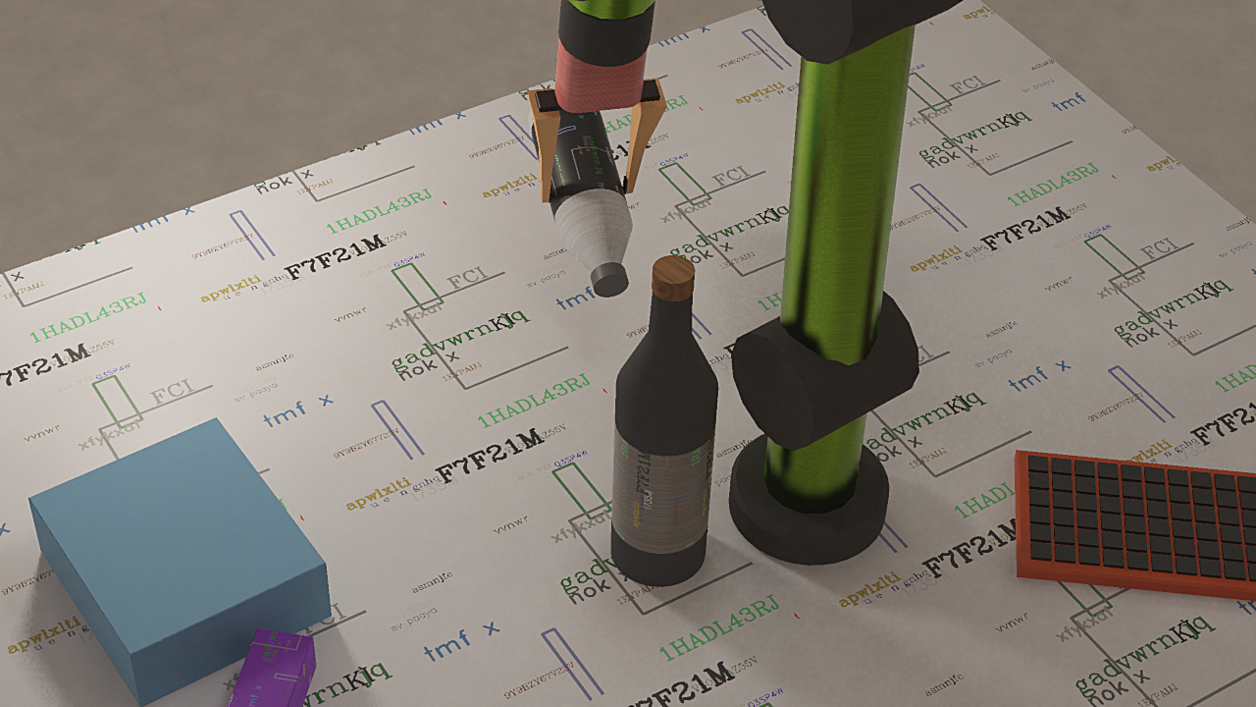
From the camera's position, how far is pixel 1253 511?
1.79m

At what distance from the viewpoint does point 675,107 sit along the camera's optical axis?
217.3 centimetres

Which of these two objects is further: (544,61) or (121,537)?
(544,61)

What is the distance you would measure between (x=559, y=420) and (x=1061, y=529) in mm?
423

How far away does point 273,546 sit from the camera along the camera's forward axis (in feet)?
5.48

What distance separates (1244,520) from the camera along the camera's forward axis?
1780mm

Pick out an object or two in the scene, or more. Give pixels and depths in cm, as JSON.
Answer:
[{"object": "bottle", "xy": [590, 199], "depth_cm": 184.7}]

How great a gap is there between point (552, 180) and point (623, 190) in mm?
61

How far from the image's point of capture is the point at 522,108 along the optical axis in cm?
216.6

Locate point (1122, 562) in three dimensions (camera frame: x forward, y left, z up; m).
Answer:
(1.745, -0.390, -0.164)

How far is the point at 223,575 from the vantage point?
1.65 meters

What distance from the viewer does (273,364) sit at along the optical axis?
1.90 metres

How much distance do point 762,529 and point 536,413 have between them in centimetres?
23.9

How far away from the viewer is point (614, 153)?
211.9cm

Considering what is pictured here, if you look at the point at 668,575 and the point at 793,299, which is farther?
the point at 668,575

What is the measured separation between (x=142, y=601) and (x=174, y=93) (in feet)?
5.93

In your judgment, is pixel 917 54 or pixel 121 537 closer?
pixel 121 537

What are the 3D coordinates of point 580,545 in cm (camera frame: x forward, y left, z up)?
(176.4, 3.8, -15.3)
